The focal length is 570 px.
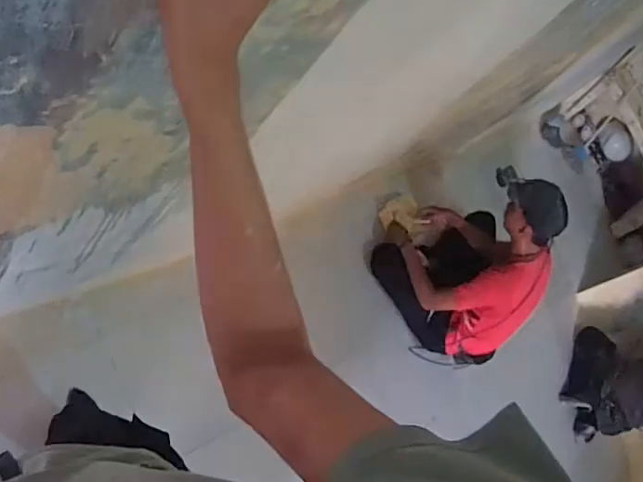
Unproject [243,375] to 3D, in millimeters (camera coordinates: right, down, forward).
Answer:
(-53, 99, 413)

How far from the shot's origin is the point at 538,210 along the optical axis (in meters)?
1.725

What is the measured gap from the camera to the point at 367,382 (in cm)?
208.7

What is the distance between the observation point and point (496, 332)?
1.859 meters

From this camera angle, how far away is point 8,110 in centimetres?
42.3

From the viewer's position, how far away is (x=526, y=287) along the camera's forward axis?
1.798 m

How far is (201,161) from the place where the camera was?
361 millimetres

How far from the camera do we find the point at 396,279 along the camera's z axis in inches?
78.41

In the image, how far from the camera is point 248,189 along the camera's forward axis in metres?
0.369

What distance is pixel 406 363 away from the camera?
81.16 inches
